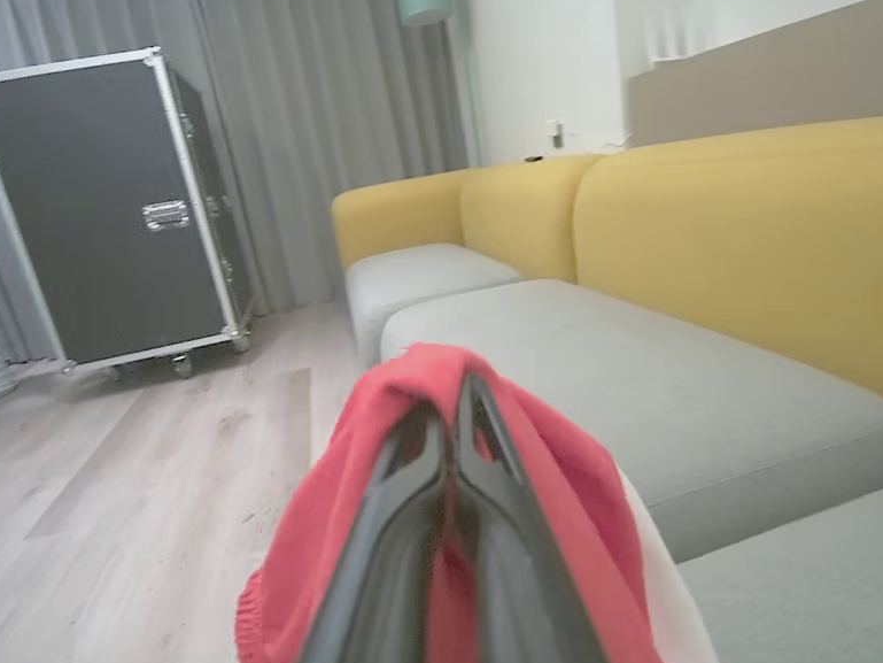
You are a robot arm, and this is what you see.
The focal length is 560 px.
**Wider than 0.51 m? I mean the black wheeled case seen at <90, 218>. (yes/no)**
Yes

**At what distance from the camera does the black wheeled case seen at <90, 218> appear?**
2156 mm

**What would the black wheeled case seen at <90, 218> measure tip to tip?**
1154 mm

